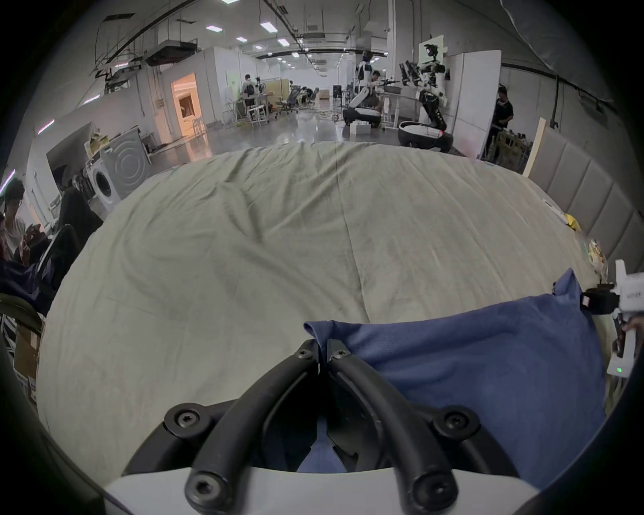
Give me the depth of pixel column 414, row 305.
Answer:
about 18.5 cm
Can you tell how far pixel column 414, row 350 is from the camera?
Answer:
about 13.5 cm
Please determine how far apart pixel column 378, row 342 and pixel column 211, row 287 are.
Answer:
about 19.2 cm
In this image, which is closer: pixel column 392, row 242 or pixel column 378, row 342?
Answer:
pixel column 378, row 342
